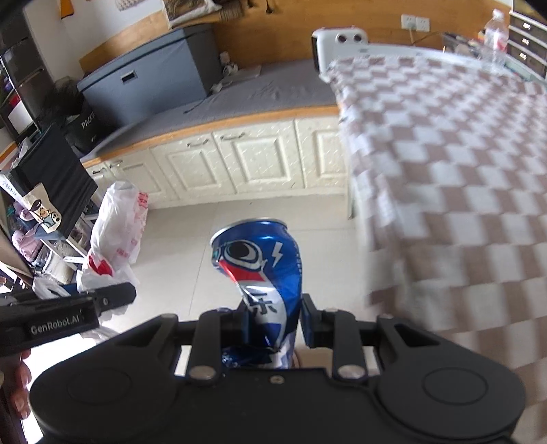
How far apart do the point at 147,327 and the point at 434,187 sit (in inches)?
10.55

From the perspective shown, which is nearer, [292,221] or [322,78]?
[322,78]

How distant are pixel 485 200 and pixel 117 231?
36.4 cm

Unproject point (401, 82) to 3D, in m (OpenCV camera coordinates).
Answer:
(0.233, -0.293, 0.377)

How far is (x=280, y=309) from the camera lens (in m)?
0.114

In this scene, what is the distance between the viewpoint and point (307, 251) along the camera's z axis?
1051 mm

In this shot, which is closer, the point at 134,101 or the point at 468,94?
the point at 468,94

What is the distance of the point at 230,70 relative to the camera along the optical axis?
1116 mm

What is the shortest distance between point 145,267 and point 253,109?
3.022 ft

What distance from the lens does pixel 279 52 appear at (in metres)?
1.087

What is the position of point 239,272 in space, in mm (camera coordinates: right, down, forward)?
(-19, 16, 118)

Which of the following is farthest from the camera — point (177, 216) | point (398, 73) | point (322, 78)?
point (177, 216)

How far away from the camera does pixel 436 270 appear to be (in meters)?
0.169

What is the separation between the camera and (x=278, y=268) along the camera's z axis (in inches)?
4.68

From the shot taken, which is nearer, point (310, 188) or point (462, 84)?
point (462, 84)

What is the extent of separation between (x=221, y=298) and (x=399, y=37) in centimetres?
155.7

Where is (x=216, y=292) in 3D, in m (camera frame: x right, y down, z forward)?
(-0.261, 0.233, 1.020)

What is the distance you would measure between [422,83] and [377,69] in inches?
4.06

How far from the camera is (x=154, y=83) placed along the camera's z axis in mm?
917

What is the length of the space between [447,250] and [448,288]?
0.119ft

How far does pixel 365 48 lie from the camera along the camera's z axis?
1.829ft

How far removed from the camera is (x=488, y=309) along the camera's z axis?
0.146m

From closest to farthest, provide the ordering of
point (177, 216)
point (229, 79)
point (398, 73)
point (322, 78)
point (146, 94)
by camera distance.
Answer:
point (398, 73) → point (322, 78) → point (146, 94) → point (229, 79) → point (177, 216)
